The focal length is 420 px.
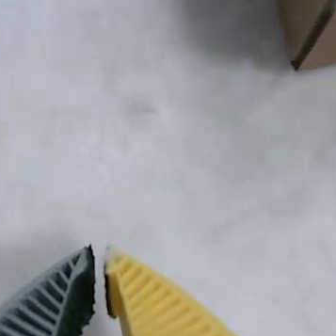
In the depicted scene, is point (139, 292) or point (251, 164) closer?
point (139, 292)

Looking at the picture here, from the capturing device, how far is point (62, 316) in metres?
0.098

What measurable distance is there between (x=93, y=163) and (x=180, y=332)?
0.095 meters

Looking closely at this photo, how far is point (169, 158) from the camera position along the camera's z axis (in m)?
0.172

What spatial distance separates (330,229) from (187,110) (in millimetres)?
70

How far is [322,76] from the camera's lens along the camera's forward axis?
17.6 cm

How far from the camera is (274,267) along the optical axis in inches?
6.38

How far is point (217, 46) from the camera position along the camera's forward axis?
7.09 inches

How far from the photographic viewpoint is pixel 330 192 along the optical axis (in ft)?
0.552

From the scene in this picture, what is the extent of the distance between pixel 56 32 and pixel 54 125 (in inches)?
1.72

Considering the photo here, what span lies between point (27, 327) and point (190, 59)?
0.126 m

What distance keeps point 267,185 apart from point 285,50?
5.5 cm

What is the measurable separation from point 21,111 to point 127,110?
0.155 ft

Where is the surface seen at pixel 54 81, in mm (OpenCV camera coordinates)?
(-49, -38, 184)

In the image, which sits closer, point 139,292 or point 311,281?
point 139,292

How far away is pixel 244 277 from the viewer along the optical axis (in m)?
0.162

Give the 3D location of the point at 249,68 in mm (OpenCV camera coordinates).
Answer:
(32, -40, 176)

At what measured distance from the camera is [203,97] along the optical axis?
17.6 cm

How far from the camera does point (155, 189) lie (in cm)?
17.1

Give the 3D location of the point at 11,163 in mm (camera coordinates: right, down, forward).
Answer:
(-67, -2, 178)
